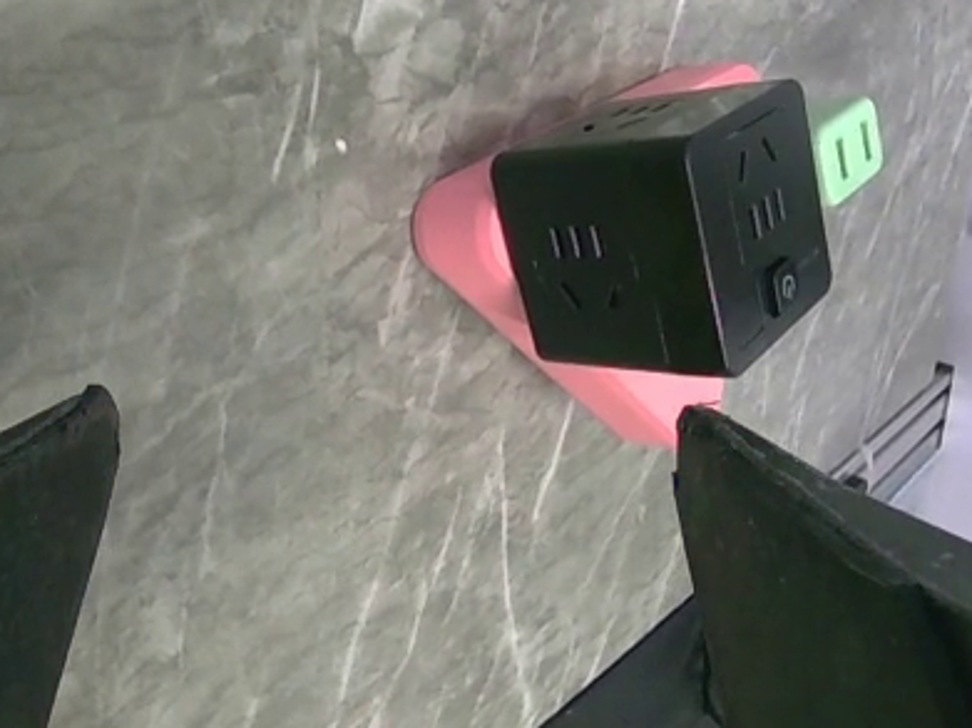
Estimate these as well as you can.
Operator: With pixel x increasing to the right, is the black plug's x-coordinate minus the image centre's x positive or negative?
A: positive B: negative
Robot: A
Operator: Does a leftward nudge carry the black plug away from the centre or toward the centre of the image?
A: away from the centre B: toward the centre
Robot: B
